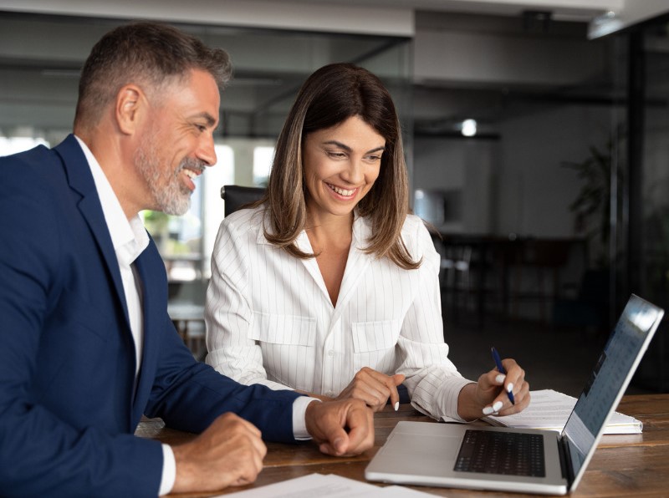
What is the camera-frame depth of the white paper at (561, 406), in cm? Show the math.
Opposite edges: (487, 417), (642, 429)
True size across the view ≈ 30.6 cm
Apparent size = √((642 − 487)² + (429 − 417)²) = 155 px
Focal length ≈ 820 px
Depth = focal length × true size ÷ apparent size = 820 × 30.6 ÷ 155 = 161.9 cm
